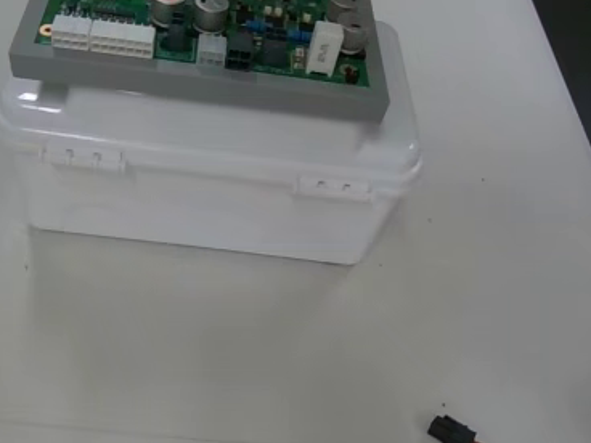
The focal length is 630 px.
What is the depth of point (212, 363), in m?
0.393
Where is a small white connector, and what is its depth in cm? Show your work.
Position in the image: (103, 34)
Opposite edges: (90, 34), (152, 42)
Apparent size = √((152 − 90)² + (42 − 34)²) = 63 px
Physical size ≈ 3.1 cm
Depth = focal length × physical size ÷ apparent size = 630 × 3.1 ÷ 63 = 31.0 cm
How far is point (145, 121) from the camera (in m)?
0.343
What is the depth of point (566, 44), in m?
2.053
